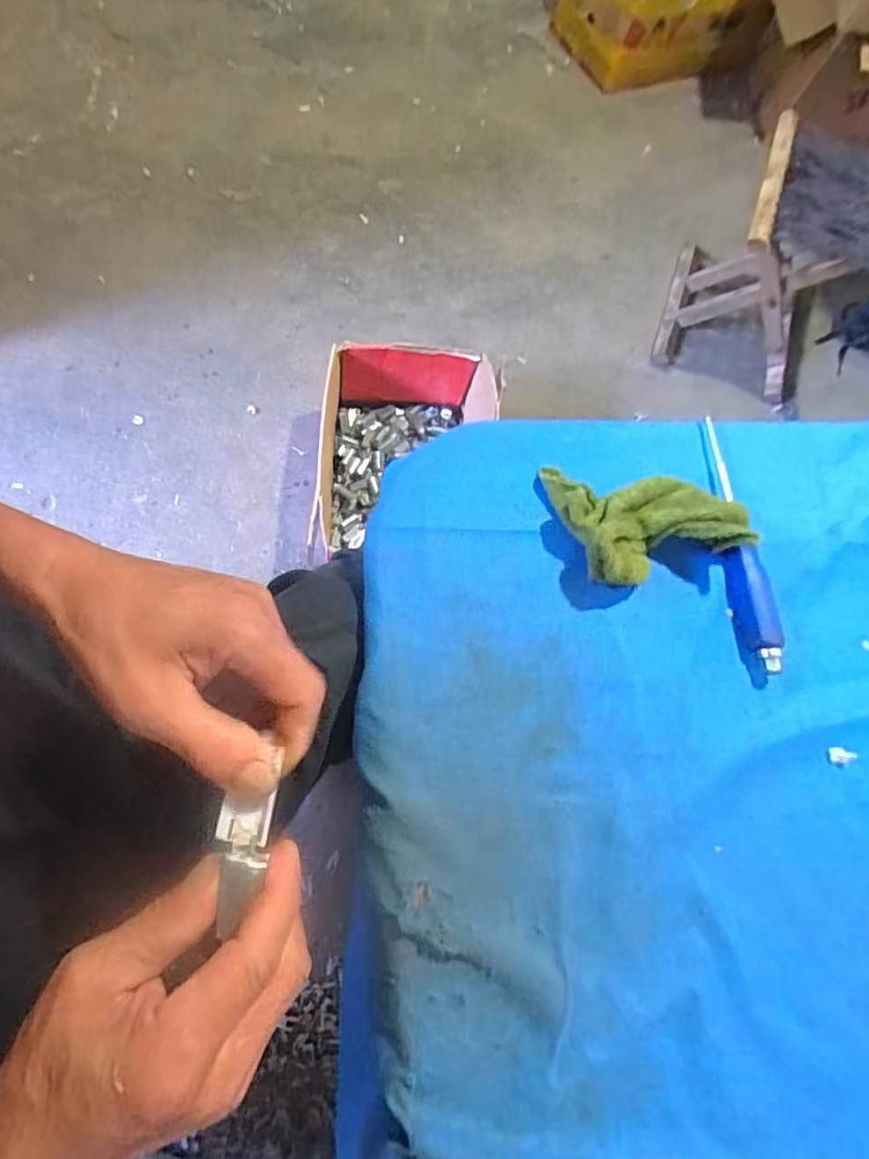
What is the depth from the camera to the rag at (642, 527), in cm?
40.9
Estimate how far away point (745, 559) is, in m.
0.403
